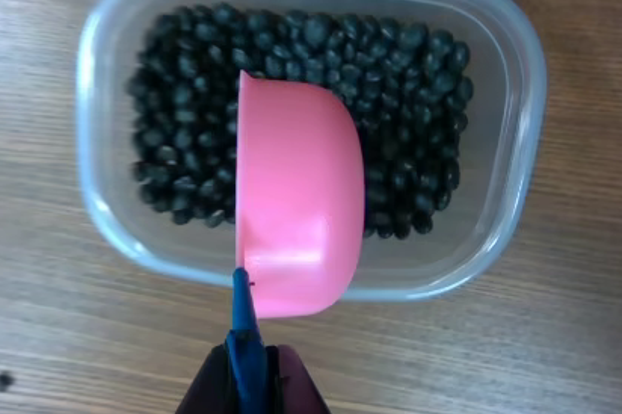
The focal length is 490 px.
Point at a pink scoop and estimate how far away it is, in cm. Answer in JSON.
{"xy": [298, 144], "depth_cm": 13.0}
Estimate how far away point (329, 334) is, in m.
0.270
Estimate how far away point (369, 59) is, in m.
0.199
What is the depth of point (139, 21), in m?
0.181
